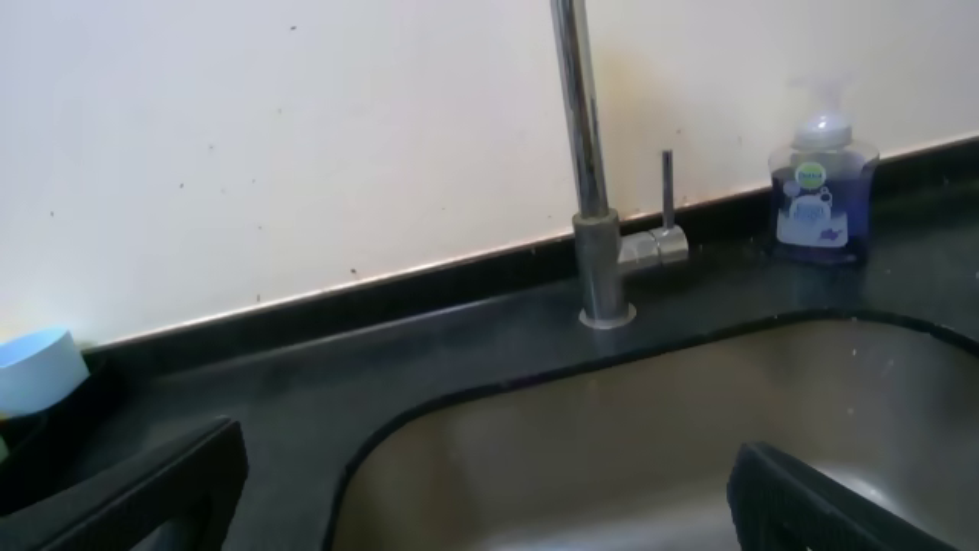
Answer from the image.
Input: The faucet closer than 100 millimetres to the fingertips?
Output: No
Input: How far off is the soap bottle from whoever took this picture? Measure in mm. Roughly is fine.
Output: 387 millimetres
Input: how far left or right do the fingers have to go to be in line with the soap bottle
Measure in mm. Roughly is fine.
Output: Right by 256 millimetres
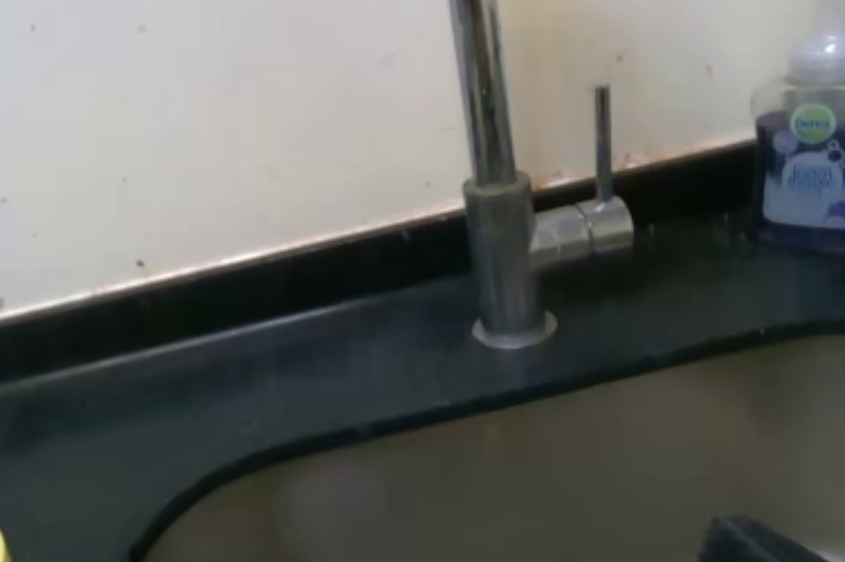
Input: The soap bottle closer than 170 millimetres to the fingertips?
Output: No
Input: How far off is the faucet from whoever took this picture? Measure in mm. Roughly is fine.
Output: 375 millimetres
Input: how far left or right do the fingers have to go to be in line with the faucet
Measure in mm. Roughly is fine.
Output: Right by 90 millimetres
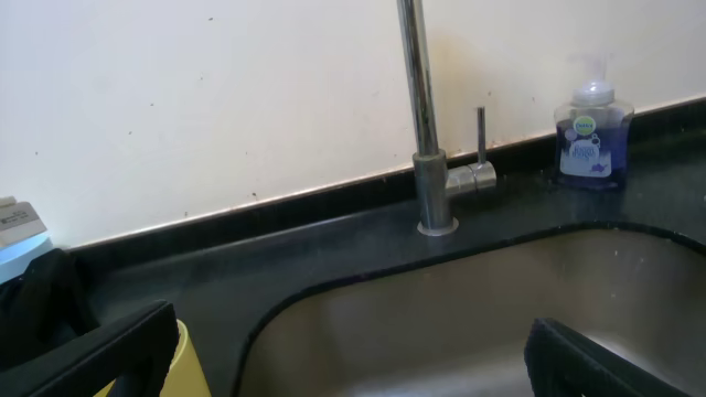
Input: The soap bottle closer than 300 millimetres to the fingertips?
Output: No
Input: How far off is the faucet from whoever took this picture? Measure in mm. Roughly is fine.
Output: 375 millimetres
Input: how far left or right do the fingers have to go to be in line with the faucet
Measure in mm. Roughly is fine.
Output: Right by 90 millimetres
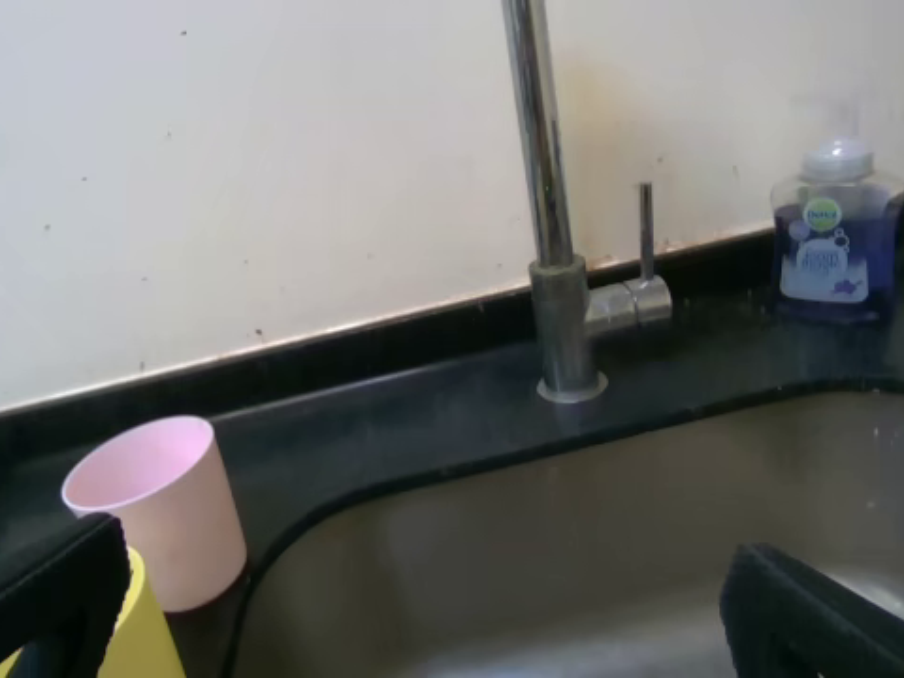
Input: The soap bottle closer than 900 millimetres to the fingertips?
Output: Yes
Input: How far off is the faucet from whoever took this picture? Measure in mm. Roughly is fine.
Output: 375 millimetres
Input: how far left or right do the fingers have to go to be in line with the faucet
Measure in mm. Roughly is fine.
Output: Right by 90 millimetres
